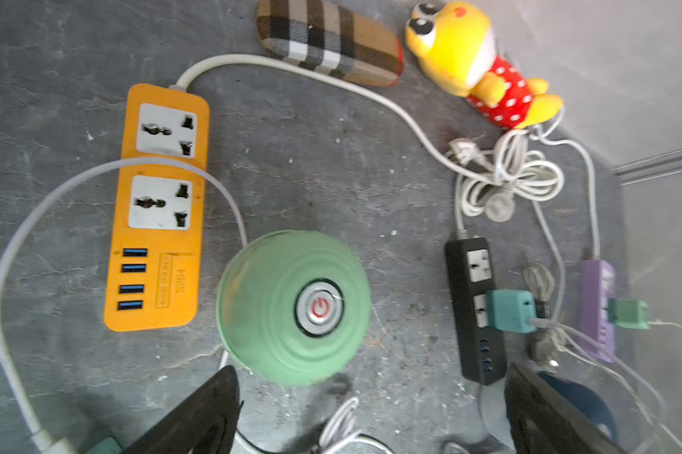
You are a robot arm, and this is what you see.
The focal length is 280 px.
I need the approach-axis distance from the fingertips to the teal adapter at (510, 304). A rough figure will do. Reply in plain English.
The axial distance from the jaws to the teal adapter at (510, 304) is 17 centimetres.
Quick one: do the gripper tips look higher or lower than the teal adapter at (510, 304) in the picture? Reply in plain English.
In the picture, the gripper tips appear lower than the teal adapter at (510, 304).
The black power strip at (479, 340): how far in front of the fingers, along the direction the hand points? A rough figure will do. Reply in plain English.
Looking down the gripper's axis, the fingertips are behind the black power strip at (479, 340) by 17 centimetres.
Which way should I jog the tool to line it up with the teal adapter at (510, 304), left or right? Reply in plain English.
Relative to the gripper, the teal adapter at (510, 304) is on the right.
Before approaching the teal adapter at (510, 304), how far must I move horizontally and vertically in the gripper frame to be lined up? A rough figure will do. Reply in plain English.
To line the gripper up with the teal adapter at (510, 304) in its own frame, it should move 15 centimetres to the right and 12 centimetres down.
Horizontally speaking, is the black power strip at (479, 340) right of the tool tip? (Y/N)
Y
